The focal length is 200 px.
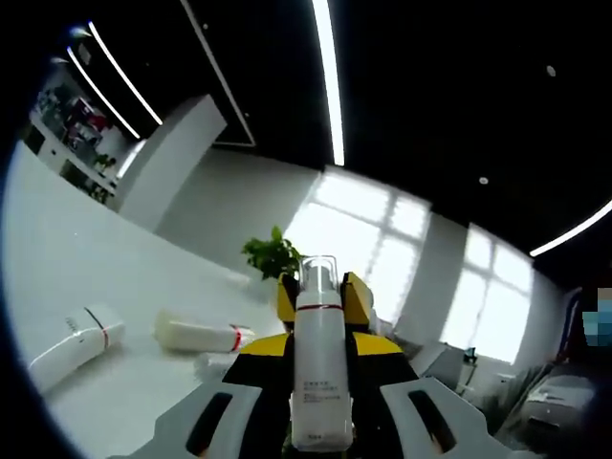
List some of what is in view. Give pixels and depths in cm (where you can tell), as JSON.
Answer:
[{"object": "white bench", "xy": [86, 277]}, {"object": "tall white pump bottle", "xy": [320, 378], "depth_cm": 7.7}, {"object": "green plant", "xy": [273, 255], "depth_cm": 101.9}, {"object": "red band", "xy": [237, 338]}]

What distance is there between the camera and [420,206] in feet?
8.35

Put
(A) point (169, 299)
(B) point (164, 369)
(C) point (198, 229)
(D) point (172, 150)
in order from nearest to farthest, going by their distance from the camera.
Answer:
1. (B) point (164, 369)
2. (A) point (169, 299)
3. (D) point (172, 150)
4. (C) point (198, 229)

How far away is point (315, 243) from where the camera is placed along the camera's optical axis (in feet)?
8.14

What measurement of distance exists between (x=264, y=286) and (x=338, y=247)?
159.7 centimetres

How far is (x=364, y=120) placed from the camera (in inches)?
78.22

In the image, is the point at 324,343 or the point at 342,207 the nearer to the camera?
the point at 324,343

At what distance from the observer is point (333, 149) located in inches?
88.18

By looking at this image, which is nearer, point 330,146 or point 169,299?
point 169,299

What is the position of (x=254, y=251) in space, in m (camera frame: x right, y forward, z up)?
(-0.327, 1.061, -0.060)

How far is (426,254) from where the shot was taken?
2330 mm

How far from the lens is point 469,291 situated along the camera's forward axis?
6.824 feet

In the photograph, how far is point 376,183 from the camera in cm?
269.5

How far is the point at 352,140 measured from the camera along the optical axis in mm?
2343

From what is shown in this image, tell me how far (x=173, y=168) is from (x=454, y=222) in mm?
4025

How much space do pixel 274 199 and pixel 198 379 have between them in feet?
8.81

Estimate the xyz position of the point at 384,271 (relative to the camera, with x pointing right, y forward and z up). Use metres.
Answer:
(0.834, 2.320, -0.364)

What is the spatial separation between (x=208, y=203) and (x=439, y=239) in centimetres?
338.0
